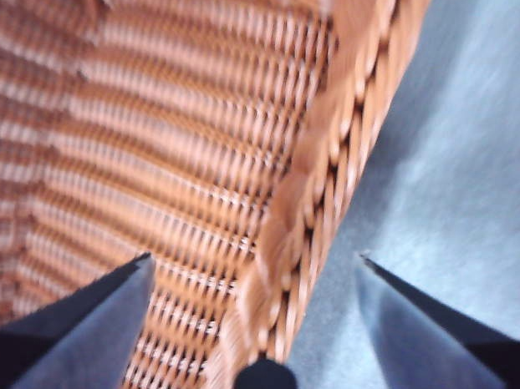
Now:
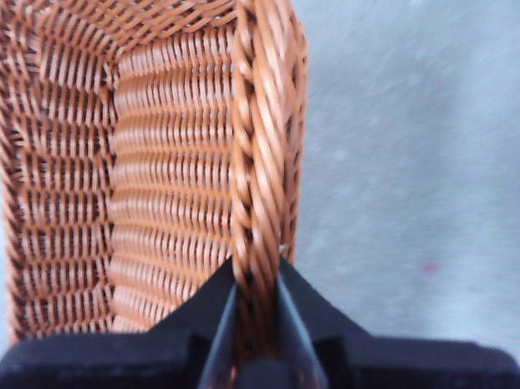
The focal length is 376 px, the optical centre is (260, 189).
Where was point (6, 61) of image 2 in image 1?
out of view
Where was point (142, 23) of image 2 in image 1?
out of view
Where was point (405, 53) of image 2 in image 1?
out of view
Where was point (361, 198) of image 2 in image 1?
[461, 266]
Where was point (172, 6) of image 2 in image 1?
out of view
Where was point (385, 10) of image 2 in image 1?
out of view
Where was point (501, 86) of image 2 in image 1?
out of view
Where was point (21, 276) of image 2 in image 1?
out of view
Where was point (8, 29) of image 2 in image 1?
out of view
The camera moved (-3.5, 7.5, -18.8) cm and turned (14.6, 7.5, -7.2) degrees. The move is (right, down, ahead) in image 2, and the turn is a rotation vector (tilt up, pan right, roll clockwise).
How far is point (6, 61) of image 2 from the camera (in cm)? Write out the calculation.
Match in image 1: out of view, so can't triangulate
Depth by eye ≈ 21.9 cm
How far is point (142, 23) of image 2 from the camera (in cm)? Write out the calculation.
Match in image 1: out of view, so can't triangulate
Depth by eye ≈ 22.8 cm
